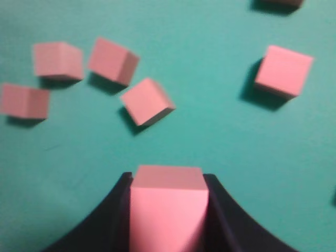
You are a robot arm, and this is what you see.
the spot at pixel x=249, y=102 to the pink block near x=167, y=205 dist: 14.4 cm
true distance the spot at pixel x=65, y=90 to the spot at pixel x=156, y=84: 9.8 cm
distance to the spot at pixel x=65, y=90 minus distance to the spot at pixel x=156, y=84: 3.4 cm
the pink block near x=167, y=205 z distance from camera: 9.7 cm
